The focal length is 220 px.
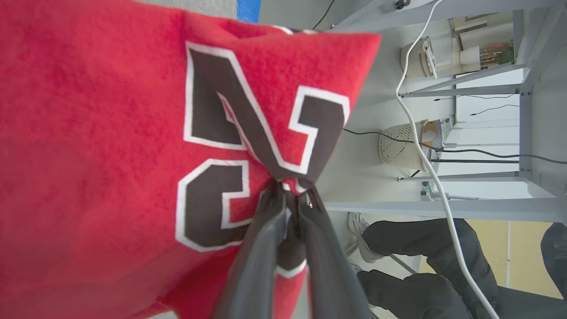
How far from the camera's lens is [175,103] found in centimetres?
10.6

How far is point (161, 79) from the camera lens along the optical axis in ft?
0.35

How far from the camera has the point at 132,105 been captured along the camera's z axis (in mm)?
103

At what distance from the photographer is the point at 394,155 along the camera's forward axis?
1443mm

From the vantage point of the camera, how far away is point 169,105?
106 millimetres

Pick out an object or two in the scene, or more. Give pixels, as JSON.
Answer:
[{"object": "wicker basket", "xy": [403, 146]}]
